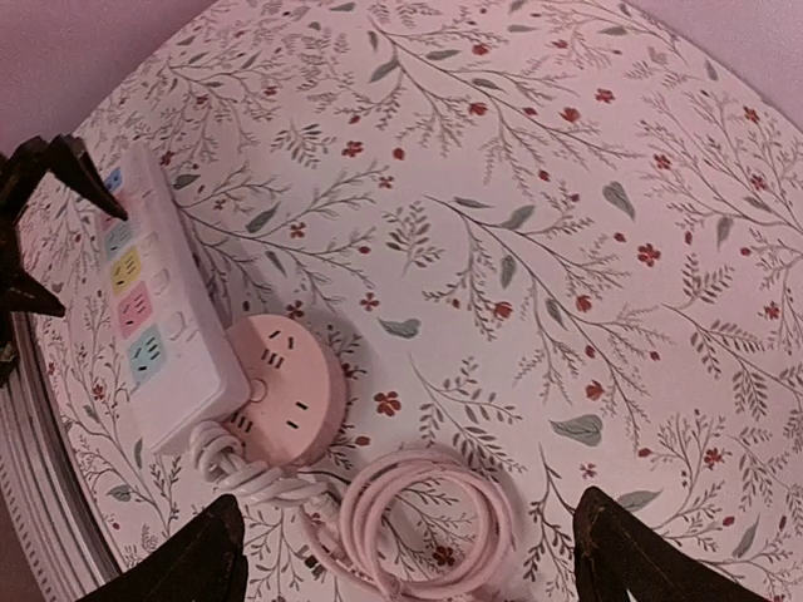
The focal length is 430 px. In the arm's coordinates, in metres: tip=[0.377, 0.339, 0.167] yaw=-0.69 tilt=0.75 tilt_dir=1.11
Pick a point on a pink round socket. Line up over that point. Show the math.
Pink round socket: at (289, 427)
Going straight down, the gripper lands at: (461, 461)
Gap right in the image ~ -0.098 m
Gap up in the image ~ 0.021 m
Image right, in the arm's axes = (cos(yaw), sin(yaw)) = (cos(-0.69), sin(-0.69)) = (0.771, -0.637)
Image up, in the arm's axes = (-sin(yaw), cos(yaw)) = (0.637, 0.771)
Move = gap right * image right + gap up * image up = -0.098 * (0.771, -0.637) + 0.021 * (0.637, 0.771) = (-0.062, 0.079) m
Goal = tip + move = (0.377, 0.339) + (-0.062, 0.079) = (0.315, 0.418) m
Distance to move = sqrt((-0.062)**2 + 0.079**2) = 0.100 m
Lined up before the move (within 0.02 m)? 0.100 >= 0.02, so no
